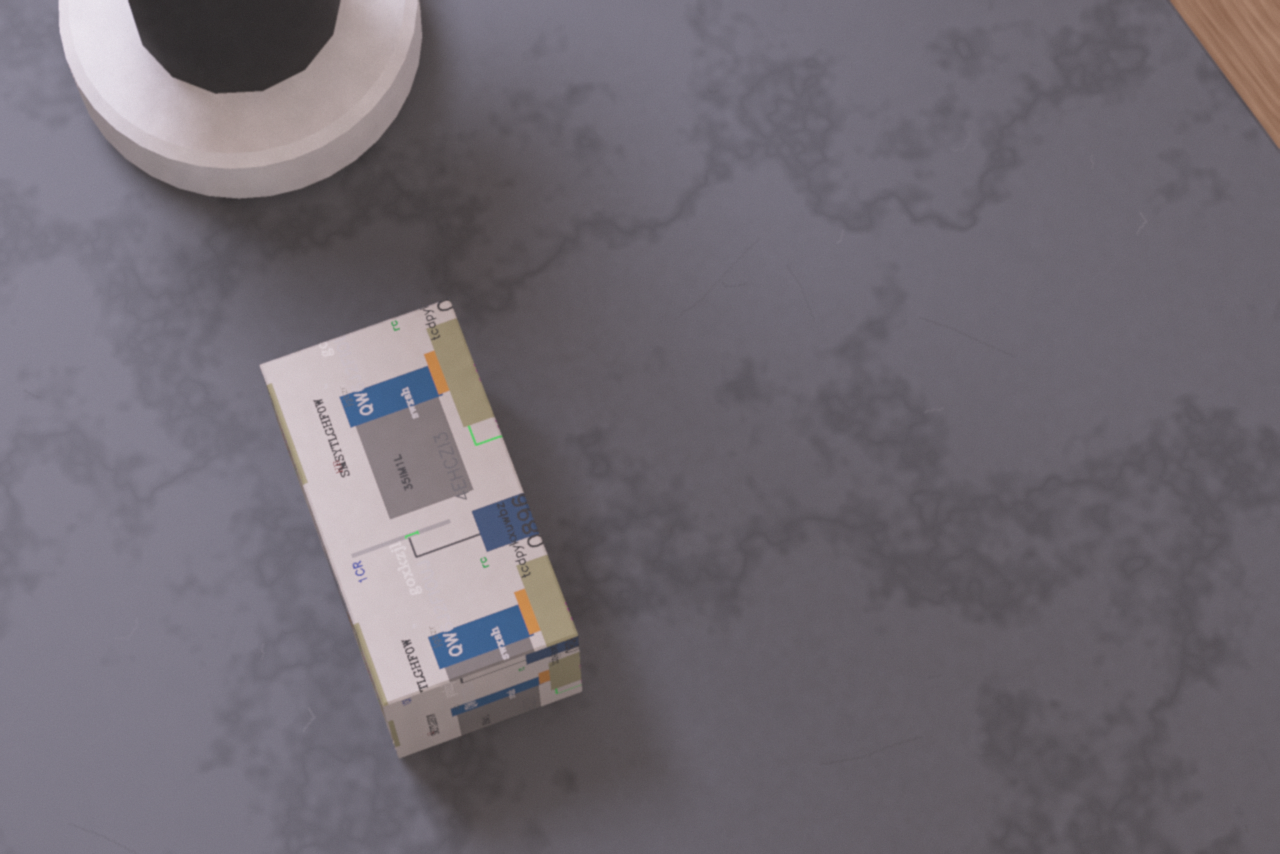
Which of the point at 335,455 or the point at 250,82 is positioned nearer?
the point at 335,455

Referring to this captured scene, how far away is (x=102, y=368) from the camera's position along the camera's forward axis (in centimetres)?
119.2

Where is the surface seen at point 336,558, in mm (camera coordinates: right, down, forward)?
(-97, 42, 1093)

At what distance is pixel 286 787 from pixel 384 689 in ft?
0.280

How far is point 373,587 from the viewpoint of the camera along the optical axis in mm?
1090

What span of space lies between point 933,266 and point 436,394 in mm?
200

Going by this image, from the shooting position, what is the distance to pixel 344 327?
119.7 centimetres

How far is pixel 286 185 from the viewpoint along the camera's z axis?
1.204m

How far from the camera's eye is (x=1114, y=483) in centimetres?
117.9

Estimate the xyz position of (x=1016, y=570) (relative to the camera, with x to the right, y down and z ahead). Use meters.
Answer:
(0.129, 0.049, 1.169)

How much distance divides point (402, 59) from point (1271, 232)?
0.313 metres

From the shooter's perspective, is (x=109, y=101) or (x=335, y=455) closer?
(x=335, y=455)

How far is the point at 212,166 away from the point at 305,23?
0.062 metres

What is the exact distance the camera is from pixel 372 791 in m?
1.145

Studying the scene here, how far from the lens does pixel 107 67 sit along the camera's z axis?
1.191 metres

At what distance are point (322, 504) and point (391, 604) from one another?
4.1 cm

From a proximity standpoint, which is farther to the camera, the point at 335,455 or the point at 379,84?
the point at 379,84

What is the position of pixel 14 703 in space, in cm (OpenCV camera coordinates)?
(-21.2, 9.4, 115.4)

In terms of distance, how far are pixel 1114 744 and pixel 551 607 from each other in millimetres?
204

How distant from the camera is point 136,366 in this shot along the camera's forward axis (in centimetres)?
119.3

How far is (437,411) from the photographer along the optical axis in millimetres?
1108
